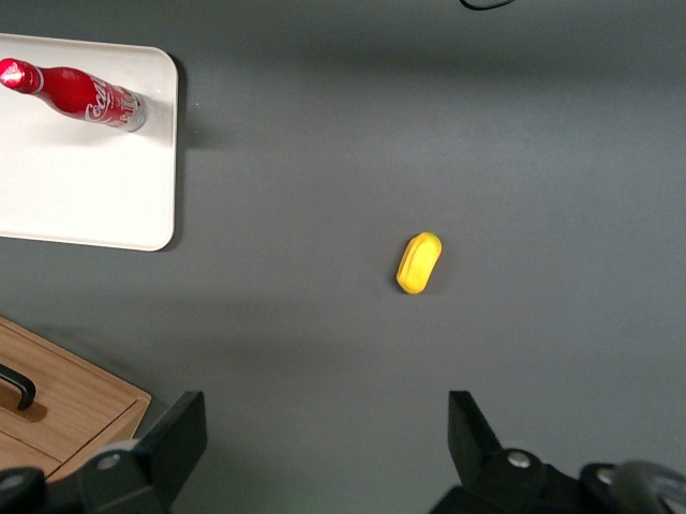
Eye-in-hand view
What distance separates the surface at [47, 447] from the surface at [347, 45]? ~58.4 cm
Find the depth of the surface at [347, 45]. It's 52.4 cm away.
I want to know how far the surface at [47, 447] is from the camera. It's about 44.6 cm away.
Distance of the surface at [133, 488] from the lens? It's about 8.2 cm away.
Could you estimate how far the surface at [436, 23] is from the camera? Its depth is about 51.7 cm.
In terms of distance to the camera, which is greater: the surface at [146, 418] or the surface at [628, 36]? The surface at [146, 418] is the more distant one.
